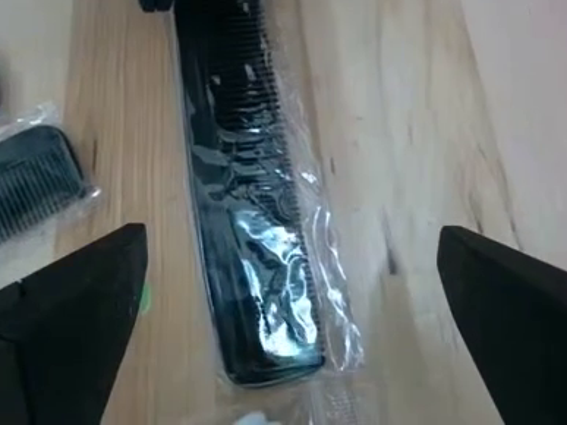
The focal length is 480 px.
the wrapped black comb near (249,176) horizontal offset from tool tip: left: 0.011 m
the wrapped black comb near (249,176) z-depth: 0.137 m
